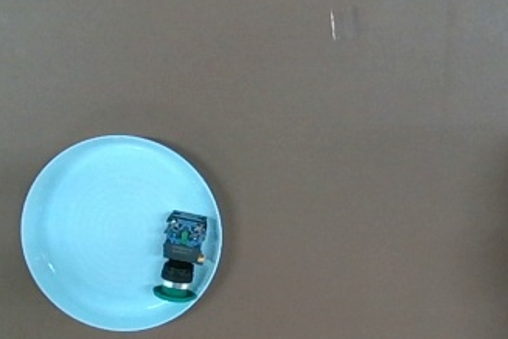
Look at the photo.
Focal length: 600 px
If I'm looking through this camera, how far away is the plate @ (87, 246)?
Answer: 56.8 centimetres
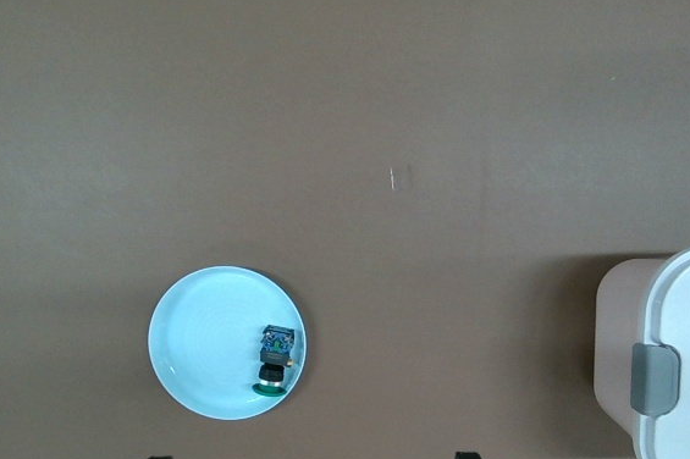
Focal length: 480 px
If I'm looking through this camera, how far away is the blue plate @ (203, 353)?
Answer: 56.9 centimetres
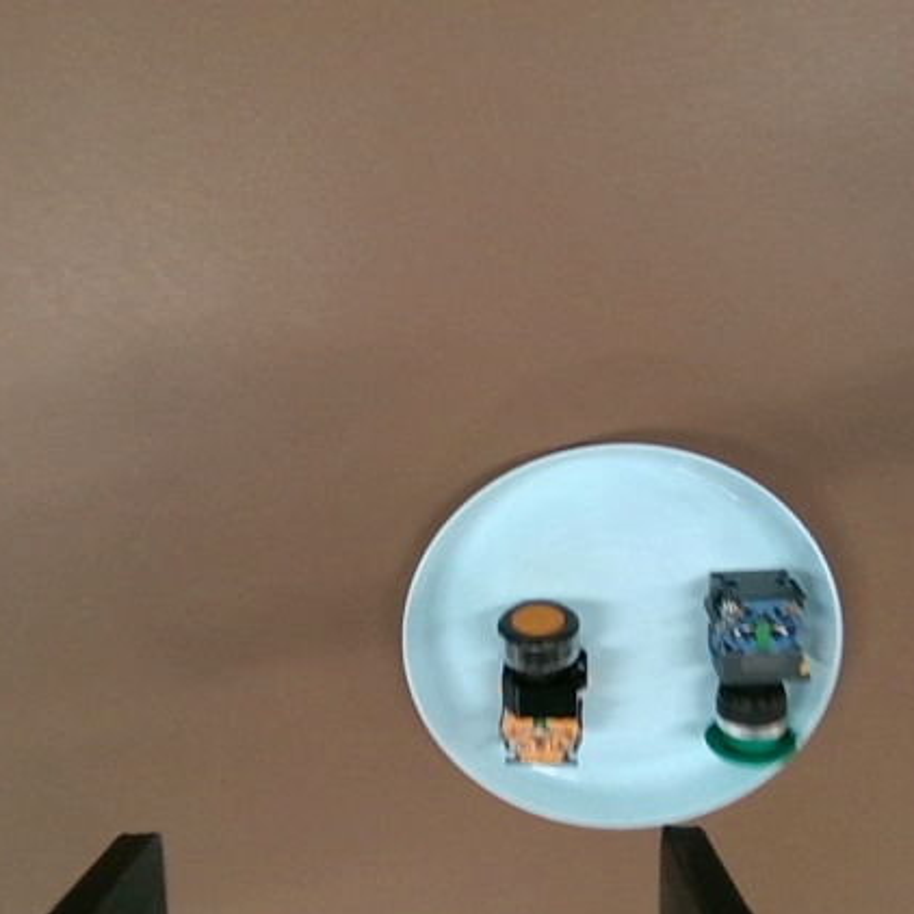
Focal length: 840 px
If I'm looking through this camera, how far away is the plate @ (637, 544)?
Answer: 35.3 centimetres
